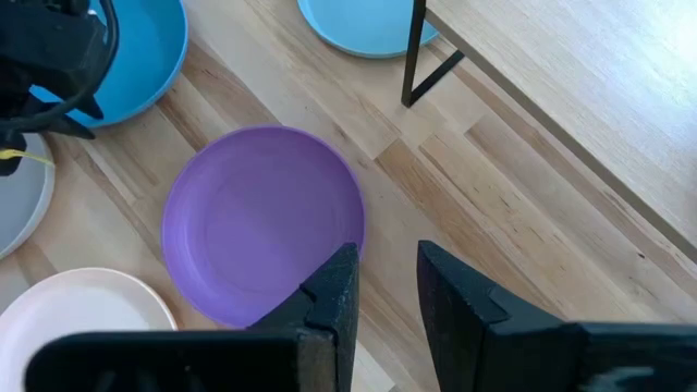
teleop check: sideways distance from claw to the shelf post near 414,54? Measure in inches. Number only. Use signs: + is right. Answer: 1.5
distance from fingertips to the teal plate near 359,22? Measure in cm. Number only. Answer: 36.4
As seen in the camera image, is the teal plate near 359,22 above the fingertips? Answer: yes
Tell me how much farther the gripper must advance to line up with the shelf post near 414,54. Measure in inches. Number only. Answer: 8.7
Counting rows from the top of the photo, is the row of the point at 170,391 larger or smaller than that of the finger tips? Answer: larger
